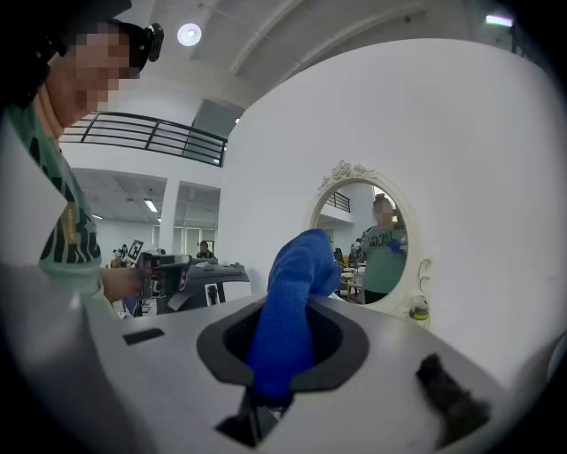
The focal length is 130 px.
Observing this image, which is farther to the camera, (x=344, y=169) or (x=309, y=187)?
(x=309, y=187)

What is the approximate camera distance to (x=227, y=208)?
1.912 m

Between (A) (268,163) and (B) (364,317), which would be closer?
(B) (364,317)

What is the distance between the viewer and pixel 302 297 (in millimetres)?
82

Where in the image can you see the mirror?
(376,258)

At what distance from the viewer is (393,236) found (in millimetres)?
426

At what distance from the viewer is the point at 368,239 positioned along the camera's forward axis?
52.0 cm

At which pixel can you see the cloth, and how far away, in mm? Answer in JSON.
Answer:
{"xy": [299, 276], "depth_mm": 89}

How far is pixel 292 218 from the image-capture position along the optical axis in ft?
2.776

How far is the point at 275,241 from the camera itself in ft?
3.144

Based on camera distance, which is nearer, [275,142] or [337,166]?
[337,166]

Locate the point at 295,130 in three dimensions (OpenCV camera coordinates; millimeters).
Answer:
(77, -739, 892)

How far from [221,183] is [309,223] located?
7.661 feet

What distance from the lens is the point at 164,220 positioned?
170.8cm

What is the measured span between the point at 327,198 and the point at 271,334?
0.681m

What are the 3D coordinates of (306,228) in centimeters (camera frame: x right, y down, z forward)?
(11.7, 0.4, 71.6)

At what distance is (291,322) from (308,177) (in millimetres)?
798

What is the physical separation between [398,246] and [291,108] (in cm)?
131.3

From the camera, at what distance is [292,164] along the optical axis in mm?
888
